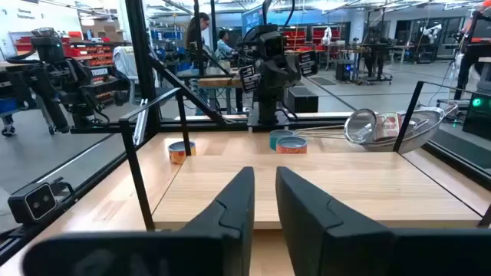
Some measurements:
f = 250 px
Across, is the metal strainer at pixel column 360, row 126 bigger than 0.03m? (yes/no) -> yes
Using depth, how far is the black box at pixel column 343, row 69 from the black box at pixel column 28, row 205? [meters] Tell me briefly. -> Straight line: 4.58m.
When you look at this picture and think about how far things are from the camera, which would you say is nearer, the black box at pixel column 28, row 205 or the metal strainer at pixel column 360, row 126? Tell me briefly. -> The black box is in front.
